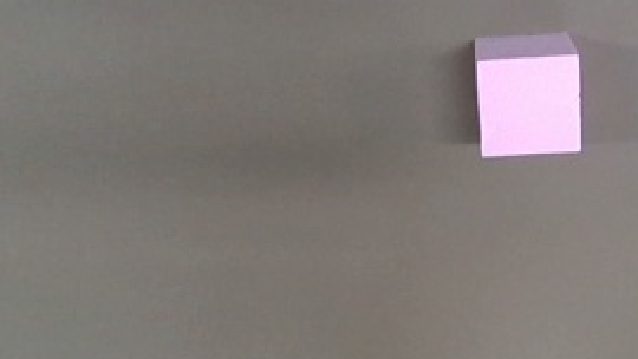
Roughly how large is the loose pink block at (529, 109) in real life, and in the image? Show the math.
Real size ~ 7.3 cm
Edge pixels: (525, 36), (532, 154)
Apparent size = sqrt((532 - 525)**2 + (154 - 36)**2) = 118 px
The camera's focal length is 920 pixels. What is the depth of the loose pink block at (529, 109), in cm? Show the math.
Distance = focal length * real size / apparent size = 920 * 7.3 / 118 = 56.9 cm
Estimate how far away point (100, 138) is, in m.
0.625
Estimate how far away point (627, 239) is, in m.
0.632
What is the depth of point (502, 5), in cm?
58.5
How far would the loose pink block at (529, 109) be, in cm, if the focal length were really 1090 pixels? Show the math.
Distance = focal length * real size / apparent size = 1090 * 7.3 / 118 = 67.4 cm
